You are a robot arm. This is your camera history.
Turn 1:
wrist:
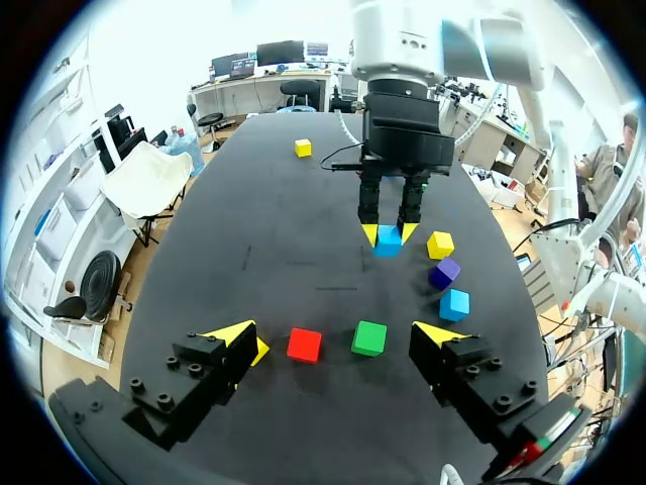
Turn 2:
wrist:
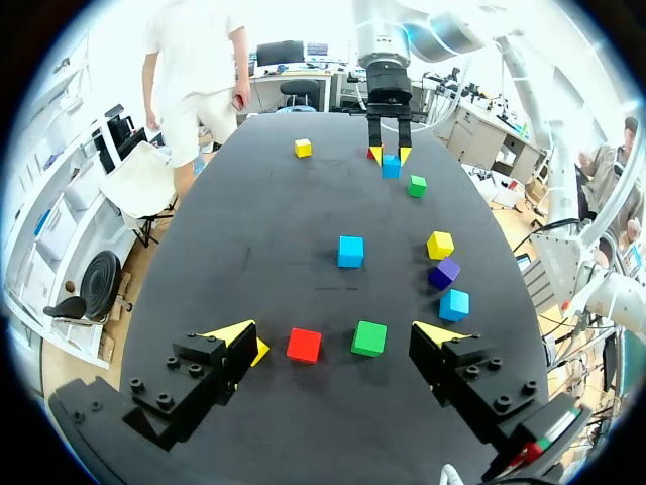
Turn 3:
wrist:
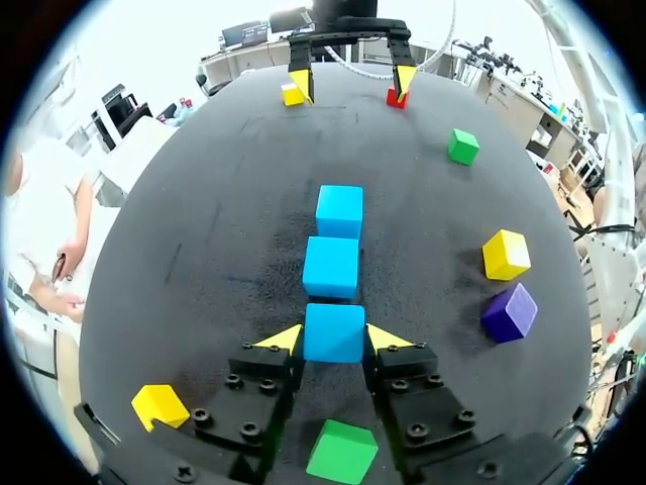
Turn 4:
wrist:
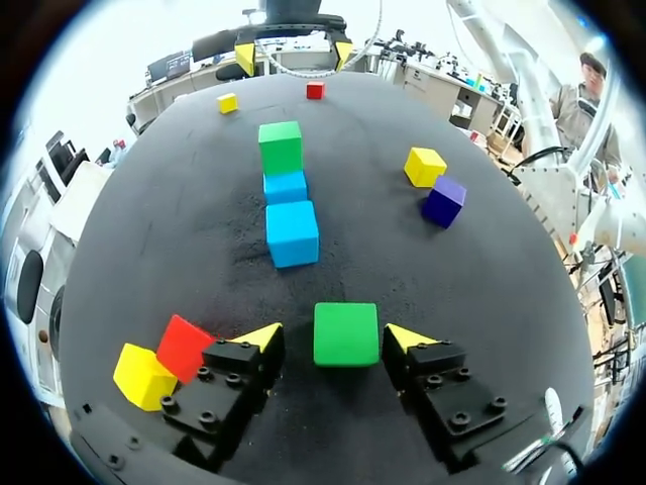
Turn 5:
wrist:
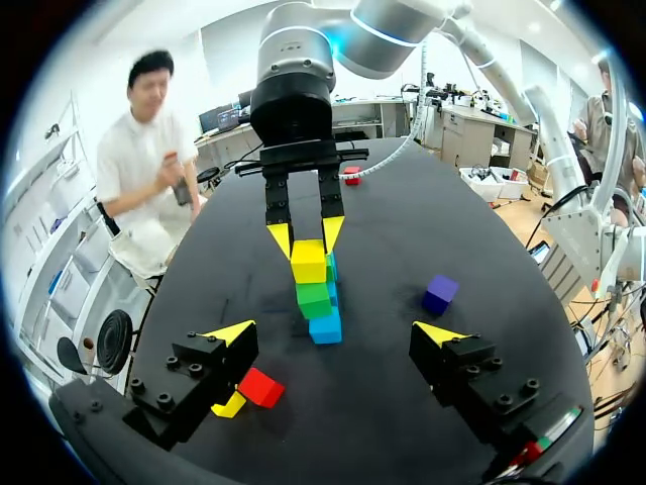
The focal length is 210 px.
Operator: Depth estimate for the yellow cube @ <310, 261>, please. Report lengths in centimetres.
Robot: 18.8
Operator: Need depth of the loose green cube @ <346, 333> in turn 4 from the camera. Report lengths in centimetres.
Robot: 9.5
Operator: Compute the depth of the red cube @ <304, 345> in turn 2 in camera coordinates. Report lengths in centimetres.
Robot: 19.5
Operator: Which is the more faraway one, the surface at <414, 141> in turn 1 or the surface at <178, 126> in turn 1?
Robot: surface at <178, 126> in turn 1
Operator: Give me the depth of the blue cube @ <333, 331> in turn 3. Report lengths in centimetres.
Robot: 9.9
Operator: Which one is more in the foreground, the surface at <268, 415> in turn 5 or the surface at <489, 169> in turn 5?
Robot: surface at <268, 415> in turn 5
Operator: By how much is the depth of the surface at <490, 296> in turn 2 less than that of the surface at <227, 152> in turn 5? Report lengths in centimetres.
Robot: 236.6
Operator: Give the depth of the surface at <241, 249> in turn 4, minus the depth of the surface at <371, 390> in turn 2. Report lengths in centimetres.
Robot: -4.3
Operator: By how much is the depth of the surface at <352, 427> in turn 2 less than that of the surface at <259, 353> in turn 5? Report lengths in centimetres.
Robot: 5.2
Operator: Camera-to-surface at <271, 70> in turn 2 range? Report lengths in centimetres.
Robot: 177.8
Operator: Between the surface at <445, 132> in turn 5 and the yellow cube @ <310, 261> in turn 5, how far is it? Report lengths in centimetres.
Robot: 223.8
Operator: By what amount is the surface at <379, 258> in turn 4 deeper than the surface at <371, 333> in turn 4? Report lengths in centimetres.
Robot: 5.9
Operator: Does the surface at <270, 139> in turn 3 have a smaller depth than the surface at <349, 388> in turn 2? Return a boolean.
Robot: False
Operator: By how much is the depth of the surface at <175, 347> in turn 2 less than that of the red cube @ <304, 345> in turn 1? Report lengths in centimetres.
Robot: 13.5
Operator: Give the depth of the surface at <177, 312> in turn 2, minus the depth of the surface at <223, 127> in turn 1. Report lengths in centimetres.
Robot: -213.2
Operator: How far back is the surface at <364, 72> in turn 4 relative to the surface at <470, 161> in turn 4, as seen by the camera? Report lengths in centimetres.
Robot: 175.7
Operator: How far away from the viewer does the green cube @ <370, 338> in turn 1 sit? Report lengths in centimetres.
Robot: 20.2
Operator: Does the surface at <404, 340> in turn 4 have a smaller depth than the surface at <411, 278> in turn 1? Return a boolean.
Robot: True
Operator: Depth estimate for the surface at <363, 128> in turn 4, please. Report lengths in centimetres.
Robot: 27.1
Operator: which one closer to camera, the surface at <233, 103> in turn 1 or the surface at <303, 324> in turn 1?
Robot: surface at <303, 324> in turn 1
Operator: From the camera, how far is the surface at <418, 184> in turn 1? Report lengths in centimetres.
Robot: 22.1
